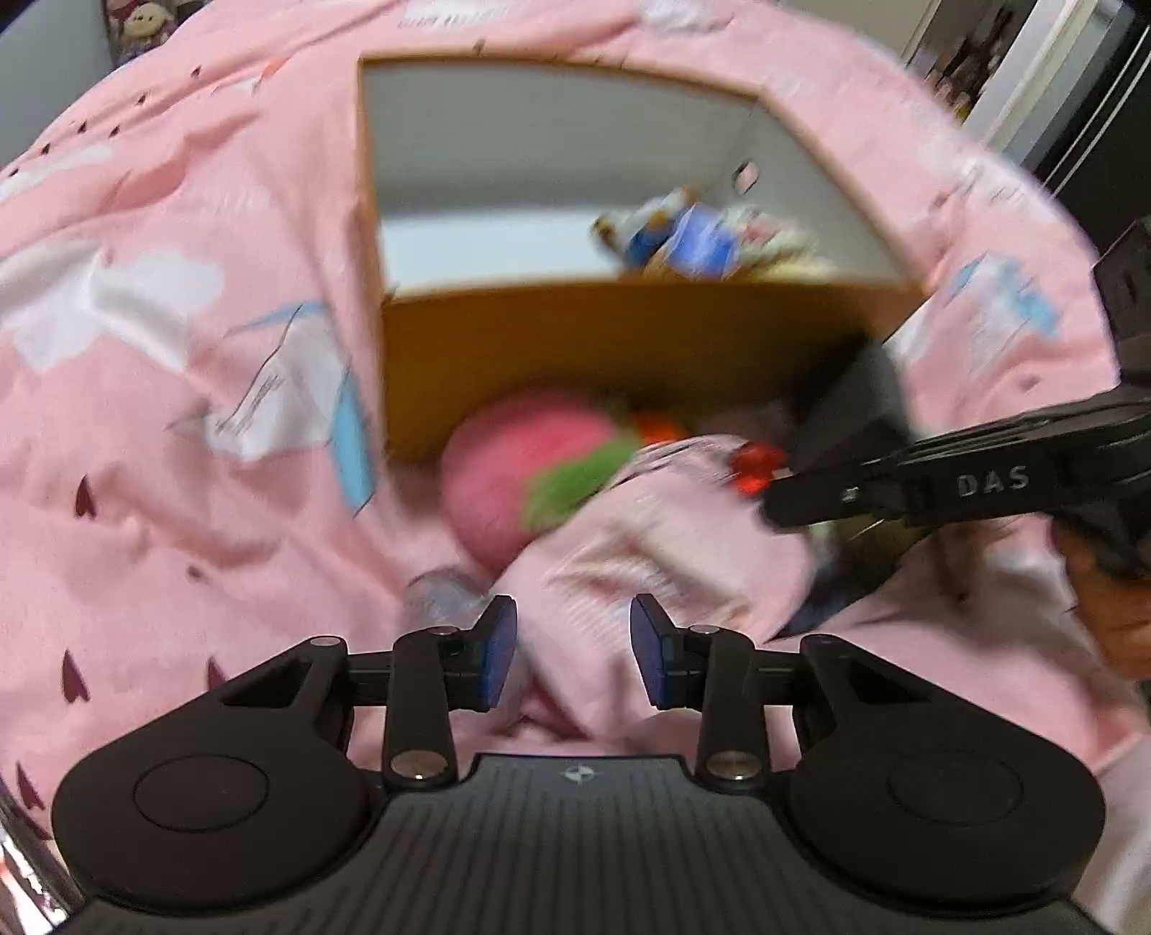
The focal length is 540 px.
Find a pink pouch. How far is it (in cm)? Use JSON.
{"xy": [648, 547], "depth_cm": 18.5}
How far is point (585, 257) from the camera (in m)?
0.34
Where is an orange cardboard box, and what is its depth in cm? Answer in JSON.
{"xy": [619, 346], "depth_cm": 21.6}
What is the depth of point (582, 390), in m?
0.24
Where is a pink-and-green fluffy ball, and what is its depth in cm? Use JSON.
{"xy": [526, 468], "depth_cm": 20.7}
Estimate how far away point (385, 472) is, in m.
0.24
